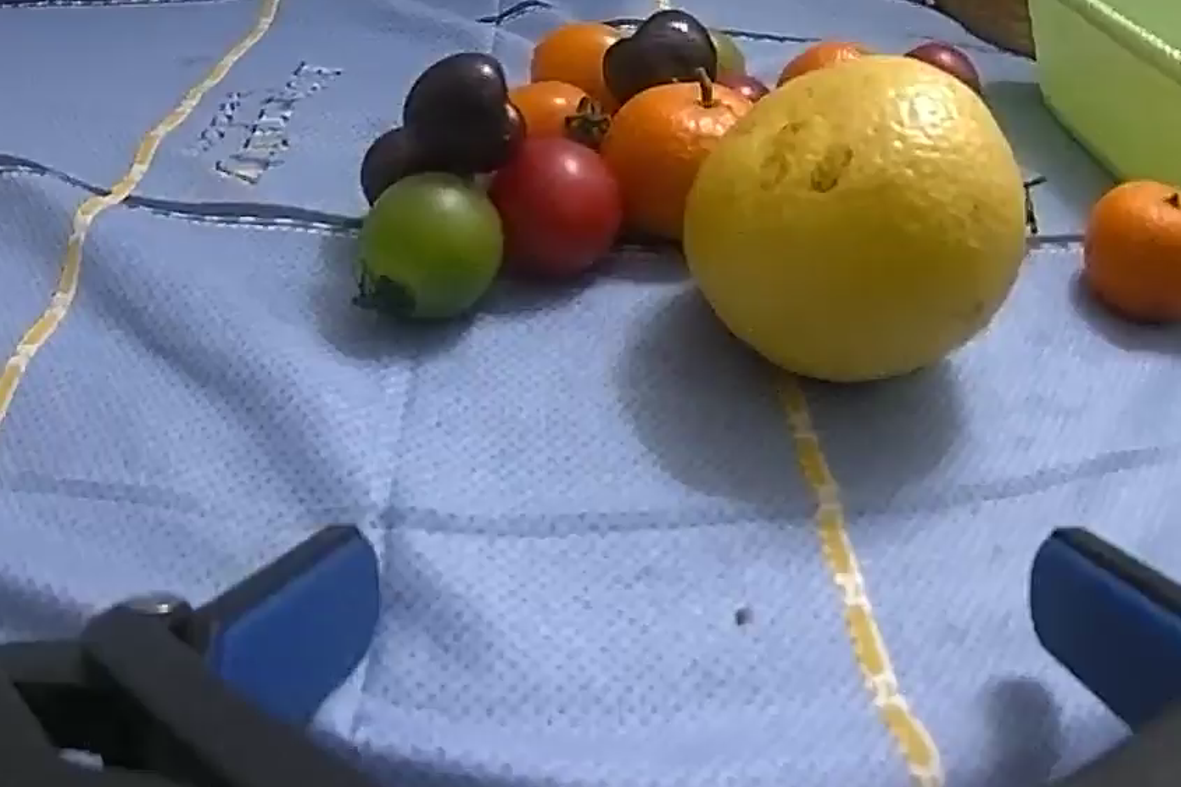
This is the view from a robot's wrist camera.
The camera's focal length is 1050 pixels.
Of the small orange fruit at (1155, 255) and the large round yellow fruit at (860, 217), which object has the smaller physical size?
small orange fruit
Which side of the image would the large round yellow fruit at (860, 217) move toward on its way to the light blue woven cloth at (611, 603), the left or the right?
left
The small red round fruit at (556, 199) stays where it is. Does the large round yellow fruit at (860, 217) need to be moved left or right to reach it?
left
